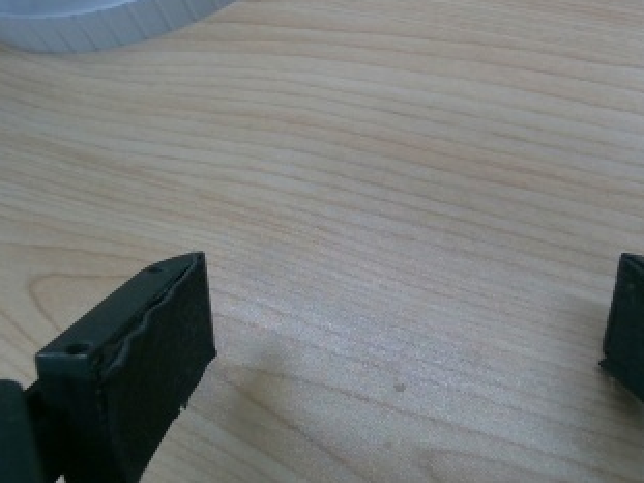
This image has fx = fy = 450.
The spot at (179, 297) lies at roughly 8 centimeters from the camera.
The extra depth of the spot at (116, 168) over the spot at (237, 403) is 4 centimeters.
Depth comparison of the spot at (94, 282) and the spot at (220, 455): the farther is the spot at (94, 282).
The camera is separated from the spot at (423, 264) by 11 centimeters.
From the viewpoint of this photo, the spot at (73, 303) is 13 centimeters away.
